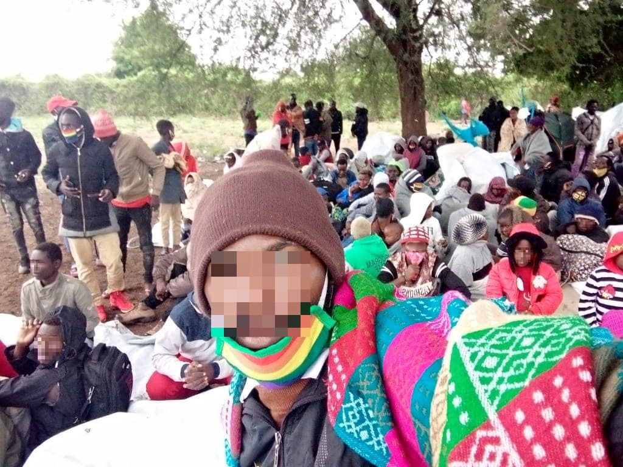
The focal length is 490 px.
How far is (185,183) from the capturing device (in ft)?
19.4

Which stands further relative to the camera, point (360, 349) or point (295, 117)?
point (295, 117)

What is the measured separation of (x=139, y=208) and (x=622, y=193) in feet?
19.3

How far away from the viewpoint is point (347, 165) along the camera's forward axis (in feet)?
26.1

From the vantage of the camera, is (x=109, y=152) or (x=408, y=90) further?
(x=408, y=90)

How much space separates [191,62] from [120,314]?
5365mm

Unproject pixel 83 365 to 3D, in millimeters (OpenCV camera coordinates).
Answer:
(-1248, 719, 2697)

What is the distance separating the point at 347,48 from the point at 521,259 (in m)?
6.74

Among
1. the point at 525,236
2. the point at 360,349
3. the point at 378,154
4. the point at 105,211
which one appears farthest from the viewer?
the point at 378,154

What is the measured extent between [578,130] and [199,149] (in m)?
9.62

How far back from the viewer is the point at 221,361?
9.36 feet

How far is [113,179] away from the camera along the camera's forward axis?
432cm

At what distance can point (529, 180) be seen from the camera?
546 centimetres

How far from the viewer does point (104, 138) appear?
474 cm

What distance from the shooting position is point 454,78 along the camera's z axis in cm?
965

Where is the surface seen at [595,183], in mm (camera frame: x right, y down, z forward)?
(3507, -619, 6090)

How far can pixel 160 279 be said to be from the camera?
443cm

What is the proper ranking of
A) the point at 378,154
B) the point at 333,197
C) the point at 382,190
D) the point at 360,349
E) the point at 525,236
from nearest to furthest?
1. the point at 360,349
2. the point at 525,236
3. the point at 382,190
4. the point at 333,197
5. the point at 378,154

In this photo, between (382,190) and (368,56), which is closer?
(382,190)

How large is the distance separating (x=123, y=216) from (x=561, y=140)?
8.78 metres

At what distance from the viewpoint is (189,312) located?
276cm

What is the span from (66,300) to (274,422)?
297 cm

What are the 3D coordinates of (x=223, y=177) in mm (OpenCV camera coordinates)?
(-178, -114, 1002)
